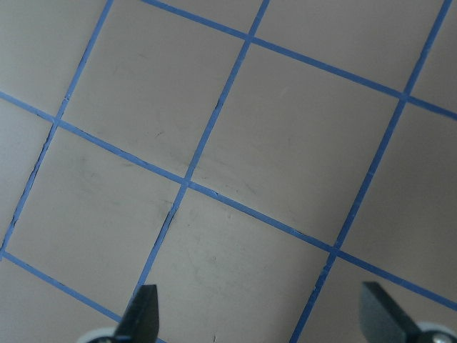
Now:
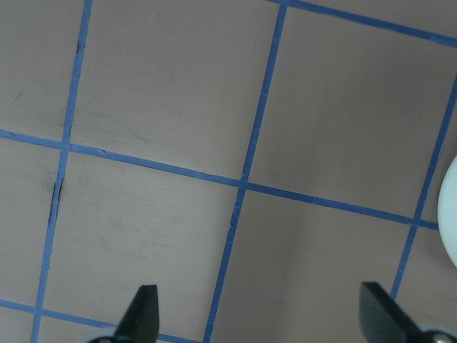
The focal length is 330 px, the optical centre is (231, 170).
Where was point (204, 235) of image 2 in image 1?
[288, 290]
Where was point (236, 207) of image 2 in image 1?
[324, 271]
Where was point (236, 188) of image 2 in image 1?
[328, 253]
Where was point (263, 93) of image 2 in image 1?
[369, 173]
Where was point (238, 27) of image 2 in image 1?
[358, 112]
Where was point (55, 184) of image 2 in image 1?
[169, 212]
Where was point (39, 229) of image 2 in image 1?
[145, 248]
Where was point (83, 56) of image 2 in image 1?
[219, 113]
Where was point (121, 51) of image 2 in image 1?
[251, 114]
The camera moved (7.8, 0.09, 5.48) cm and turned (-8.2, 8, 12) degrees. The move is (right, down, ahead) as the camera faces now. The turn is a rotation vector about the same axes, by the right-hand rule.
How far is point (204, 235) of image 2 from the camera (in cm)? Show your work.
Match in image 1: (288, 290)
Lens distortion: small
With the camera's turn undone = (288, 290) rotated by (8.2, -8, -12) degrees = (258, 229)
Shift in x = 258 - 204 = 54 px
Pixels from centre = 258 - 231 = 27 px
Depth = (focal length × move right - pixels from centre × move ahead) / shift = (330 × 7.8 - 27 × 5.48) / 54 = (2574 - 147.96) / 54 = 2426.04 / 54 = 44.9 cm
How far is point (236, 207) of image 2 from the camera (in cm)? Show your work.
Match in image 1: (324, 271)
Lens distortion: small
With the camera's turn undone = (324, 271) rotated by (8.2, -8, -12) degrees = (287, 204)
Shift in x = 287 - 236 = 51 px
Pixels from centre = 287 - 231 = 56 px
Depth = (focal length × move right - pixels from centre × move ahead) / shift = (330 × 7.8 - 56 × 5.48) / 51 = (2574 - 306.88) / 51 = 2267.12 / 51 = 44.5 cm
